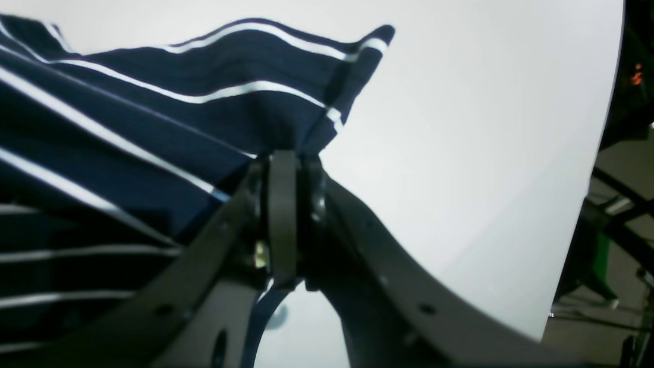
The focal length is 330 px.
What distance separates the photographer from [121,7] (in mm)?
166

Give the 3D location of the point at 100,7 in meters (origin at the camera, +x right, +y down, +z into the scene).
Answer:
(-0.115, -0.089, 0.162)

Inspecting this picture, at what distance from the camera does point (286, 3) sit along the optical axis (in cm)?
20.6

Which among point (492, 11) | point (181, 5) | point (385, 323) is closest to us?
point (385, 323)

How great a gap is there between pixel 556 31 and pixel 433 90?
174 mm

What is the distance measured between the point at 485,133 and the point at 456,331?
0.938ft

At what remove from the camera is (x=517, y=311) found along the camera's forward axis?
343 millimetres

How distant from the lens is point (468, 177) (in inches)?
11.63

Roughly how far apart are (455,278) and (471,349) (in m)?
0.272

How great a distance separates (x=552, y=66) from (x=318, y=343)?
1.143 feet

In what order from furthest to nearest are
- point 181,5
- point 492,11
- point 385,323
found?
point 492,11 → point 181,5 → point 385,323

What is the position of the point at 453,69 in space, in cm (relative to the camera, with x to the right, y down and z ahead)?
(10.5, -9.5, 27.9)

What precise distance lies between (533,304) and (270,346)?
294mm

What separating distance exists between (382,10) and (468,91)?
10.6cm

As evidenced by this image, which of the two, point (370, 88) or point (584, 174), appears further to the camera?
point (584, 174)

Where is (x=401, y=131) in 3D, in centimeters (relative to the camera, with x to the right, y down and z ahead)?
(5.8, -4.1, 25.9)

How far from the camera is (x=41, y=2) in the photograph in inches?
5.94

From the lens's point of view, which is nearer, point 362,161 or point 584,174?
point 362,161

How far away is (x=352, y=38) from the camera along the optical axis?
0.755 feet

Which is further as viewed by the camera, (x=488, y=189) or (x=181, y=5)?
(x=488, y=189)

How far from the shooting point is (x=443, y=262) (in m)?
0.288

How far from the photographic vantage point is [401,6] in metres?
0.248

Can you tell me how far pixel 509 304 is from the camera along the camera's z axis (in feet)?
1.103
